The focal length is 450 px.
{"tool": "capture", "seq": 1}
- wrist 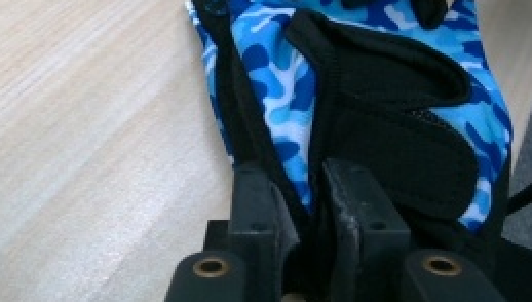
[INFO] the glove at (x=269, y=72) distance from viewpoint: 9.7 centimetres
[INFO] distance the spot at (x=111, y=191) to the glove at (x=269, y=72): 5.8 centimetres
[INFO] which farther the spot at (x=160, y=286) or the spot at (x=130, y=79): The spot at (x=130, y=79)
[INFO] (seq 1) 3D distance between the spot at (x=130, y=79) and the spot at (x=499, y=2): 16.2 centimetres
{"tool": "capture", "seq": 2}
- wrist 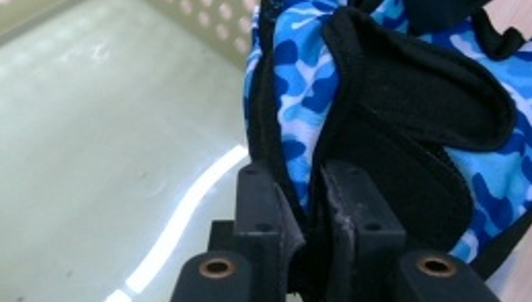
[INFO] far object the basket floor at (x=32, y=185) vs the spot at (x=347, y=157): The basket floor at (x=32, y=185)
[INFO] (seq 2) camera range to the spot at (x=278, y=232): 7.5 centimetres
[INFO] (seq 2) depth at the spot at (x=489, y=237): 10.3 centimetres
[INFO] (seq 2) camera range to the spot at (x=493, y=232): 10.5 centimetres
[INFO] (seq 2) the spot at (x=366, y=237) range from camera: 7.2 centimetres
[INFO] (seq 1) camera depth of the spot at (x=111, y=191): 12.2 centimetres
